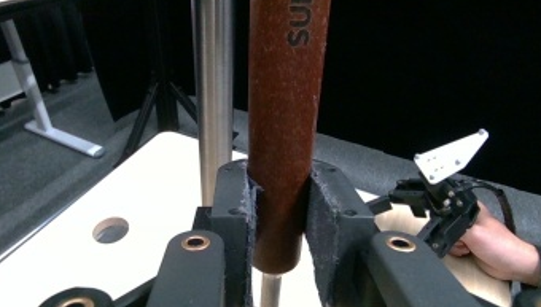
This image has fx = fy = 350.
The point at x=198, y=196 appears at a camera distance of 54 centimeters.
Comparing how far the point at x=365, y=194 and the point at x=86, y=128 are from the camera, the farther is the point at x=86, y=128.
The camera sees the point at x=29, y=194 at a depth of 137 centimeters.
The picture puts the point at x=361, y=42 at a depth of 136 centimeters.
